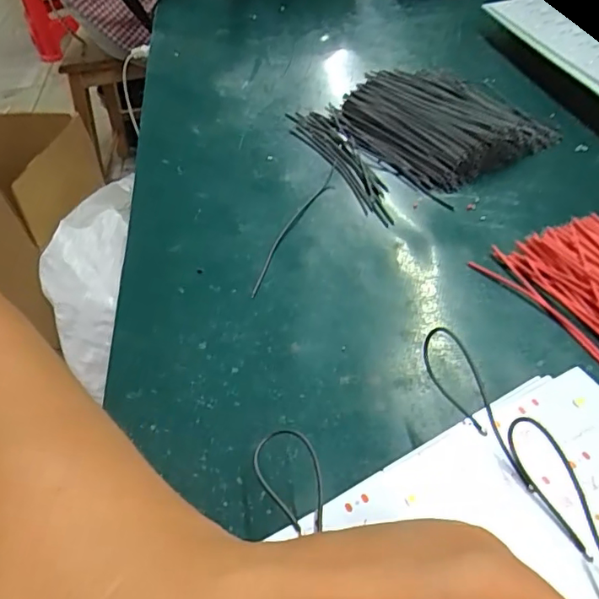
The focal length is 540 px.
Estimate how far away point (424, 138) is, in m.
0.347
